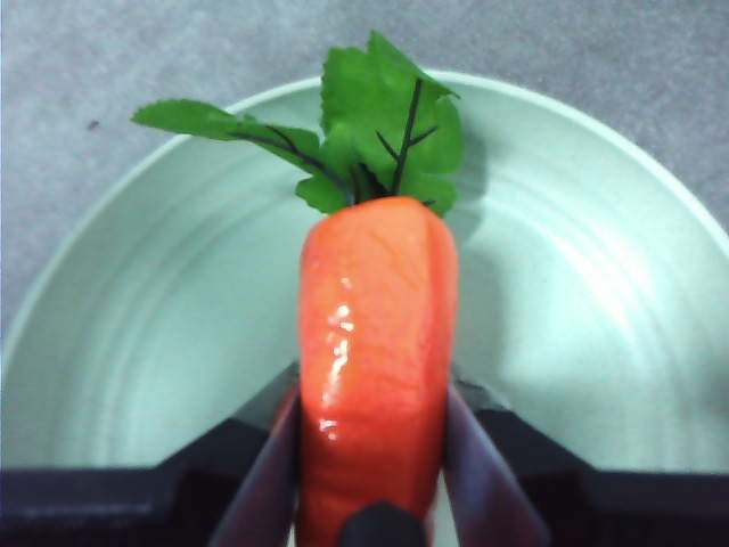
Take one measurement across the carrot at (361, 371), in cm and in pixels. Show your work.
Real size ≈ 3.1 cm
Opposite edges: (301, 369), (448, 375)
Size in the image = √((448 − 301)² + (375 − 369)²) = 147 px
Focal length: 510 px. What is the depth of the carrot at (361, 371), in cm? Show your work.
Depth = focal length × real size ÷ size in the image = 510 × 3.1 ÷ 147 = 10.8 cm
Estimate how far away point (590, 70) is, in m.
0.182
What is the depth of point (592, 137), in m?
0.147
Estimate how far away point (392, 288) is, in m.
0.106
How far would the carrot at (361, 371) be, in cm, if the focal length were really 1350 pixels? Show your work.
Depth = focal length × real size ÷ size in the image = 1350 × 3.1 ÷ 147 = 28.5 cm
